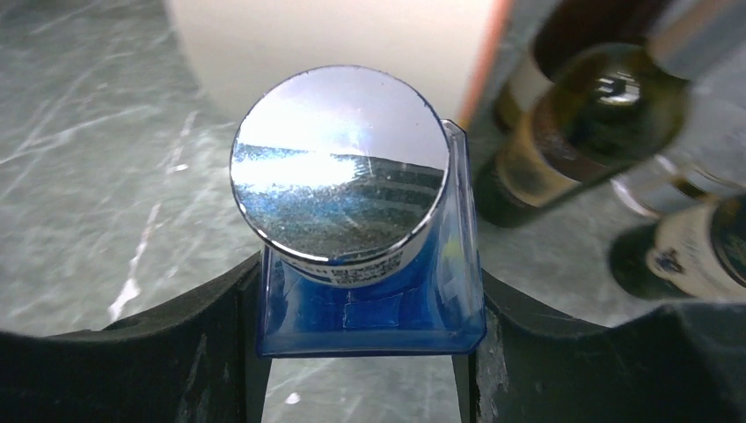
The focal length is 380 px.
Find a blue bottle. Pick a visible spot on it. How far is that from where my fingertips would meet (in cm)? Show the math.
Where the fingertips would meet: at (365, 258), depth: about 14.9 cm
Blue bottle: at (350, 180), depth: about 7.3 cm
Ahead = object depth - fingertip depth = 7.3 - 14.9 = -7.6 cm
Right of the fingertips: about 0.0 cm
Down from the fingertips: about -2.4 cm
Distance = sqrt(ahead^2 + right^2 + down^2) = sqrt((-7.6)^2 + 0.0^2 + (-2.4)^2) = 8.0 cm
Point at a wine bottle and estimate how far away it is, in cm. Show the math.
Position in the image: (604, 119)
Opposite edges: (584, 52), (641, 162)
Apparent span = sqrt((641 - 584)^2 + (162 - 52)^2) = 124 px
Physical span: about 7.0 cm
Depth = focal length * physical span / apparent span = 380 * 7.0 / 124 = 21.5 cm
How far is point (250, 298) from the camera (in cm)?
10.5
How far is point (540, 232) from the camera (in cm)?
38.4
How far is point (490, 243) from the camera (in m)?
0.377
